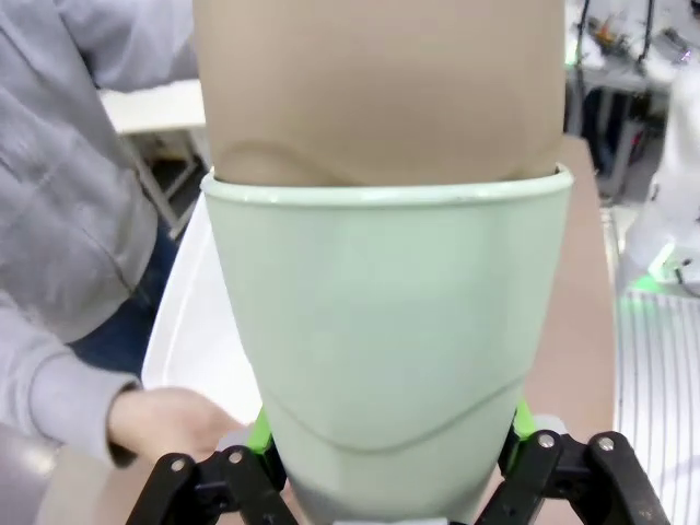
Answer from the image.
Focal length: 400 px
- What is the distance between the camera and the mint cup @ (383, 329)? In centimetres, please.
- roughly 6.1 cm
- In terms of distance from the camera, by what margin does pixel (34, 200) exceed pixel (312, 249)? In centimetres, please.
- roughly 40.2 cm
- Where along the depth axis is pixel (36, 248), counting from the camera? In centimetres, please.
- roughly 47.7 cm
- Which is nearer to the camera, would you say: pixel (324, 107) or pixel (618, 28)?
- pixel (324, 107)
